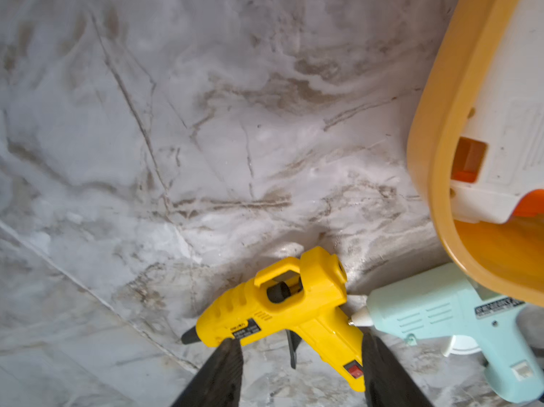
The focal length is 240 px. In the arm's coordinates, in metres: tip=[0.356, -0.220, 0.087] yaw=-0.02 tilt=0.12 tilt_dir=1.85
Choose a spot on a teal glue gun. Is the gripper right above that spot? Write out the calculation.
Teal glue gun: pixel (430, 305)
Where the gripper would land: (306, 274)
Error right in the picture ~ 0.072 m
Error up in the picture ~ -0.016 m
Picture right, in the arm's axes = (cos(yaw), sin(yaw)) = (cos(-0.02), sin(-0.02)) = (1.000, -0.020)
Picture up, in the arm's axes = (-sin(yaw), cos(yaw)) = (0.020, 1.000)
Move = error right * picture right + error up * picture up = 0.072 * (1.000, -0.020) + (-0.016) * (0.020, 1.000) = (0.072, -0.017) m
Target = tip + move = (0.356, -0.220) + (0.072, -0.017) = (0.428, -0.237) m
Length of the move = sqrt(0.072**2 + (-0.017)**2) = 0.074 m
Lined up (within 0.02 m)? 0.074 >= 0.02, so no
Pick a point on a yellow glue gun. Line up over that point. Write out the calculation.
Yellow glue gun: pixel (293, 295)
Where the gripper would land: (306, 274)
Error right in the picture ~ -0.008 m
Error up in the picture ~ -0.017 m
Picture right, in the arm's axes = (cos(yaw), sin(yaw)) = (cos(-0.02), sin(-0.02)) = (1.000, -0.020)
Picture up, in the arm's axes = (-sin(yaw), cos(yaw)) = (0.020, 1.000)
Move = error right * picture right + error up * picture up = -0.008 * (1.000, -0.020) + (-0.017) * (0.020, 1.000) = (-0.008, -0.017) m
Target = tip + move = (0.356, -0.220) + (-0.008, -0.017) = (0.348, -0.237) m
Length of the move = sqrt((-0.008)**2 + (-0.017)**2) = 0.019 m
Lined up before the move (within 0.02 m)? 0.019 < 0.02, so yes
